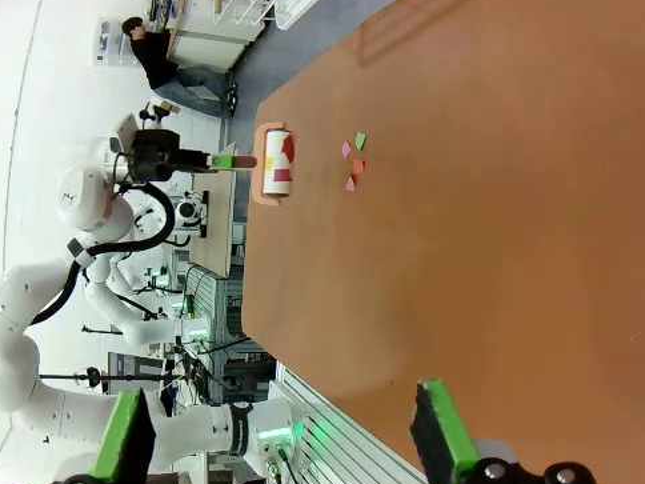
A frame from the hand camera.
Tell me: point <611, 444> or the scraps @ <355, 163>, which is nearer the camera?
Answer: point <611, 444>
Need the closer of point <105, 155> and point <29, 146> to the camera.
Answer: point <105, 155>
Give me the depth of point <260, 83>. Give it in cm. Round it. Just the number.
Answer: 371
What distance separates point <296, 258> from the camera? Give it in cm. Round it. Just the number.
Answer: 95
